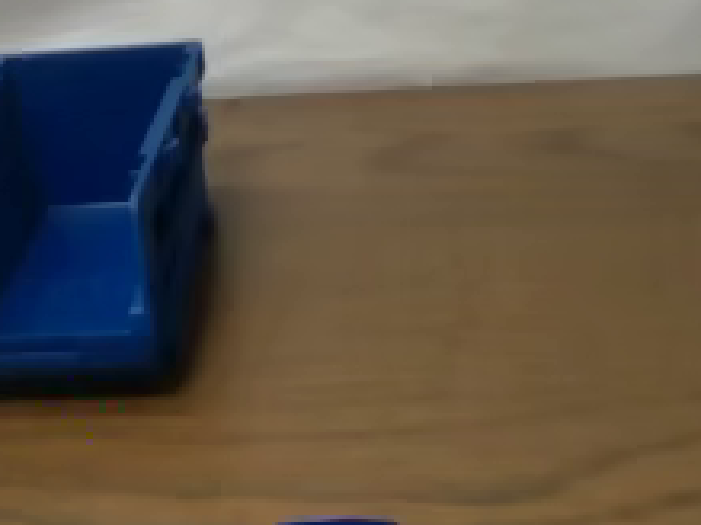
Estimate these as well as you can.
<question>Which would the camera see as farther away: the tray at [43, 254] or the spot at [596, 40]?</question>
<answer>The spot at [596, 40], I'd say.</answer>
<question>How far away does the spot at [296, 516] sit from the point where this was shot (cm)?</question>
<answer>I'd estimate 33.7 centimetres.</answer>
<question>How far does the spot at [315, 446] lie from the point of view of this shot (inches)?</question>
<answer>It's 14.4 inches away.</answer>
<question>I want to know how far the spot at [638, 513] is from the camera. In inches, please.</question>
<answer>Depth: 13.0 inches.</answer>
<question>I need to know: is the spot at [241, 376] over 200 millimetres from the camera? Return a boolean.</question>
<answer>true</answer>
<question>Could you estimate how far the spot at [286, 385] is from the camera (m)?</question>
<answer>I'd estimate 0.395 metres.</answer>
